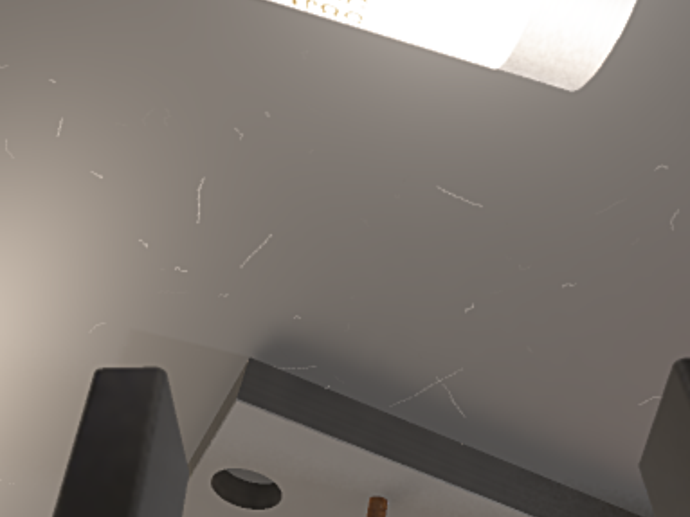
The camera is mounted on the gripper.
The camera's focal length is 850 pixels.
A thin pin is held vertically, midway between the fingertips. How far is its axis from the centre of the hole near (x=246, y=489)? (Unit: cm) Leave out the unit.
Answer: 17
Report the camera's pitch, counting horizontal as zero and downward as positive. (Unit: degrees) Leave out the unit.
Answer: 46
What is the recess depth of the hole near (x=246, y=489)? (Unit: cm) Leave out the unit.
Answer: 1
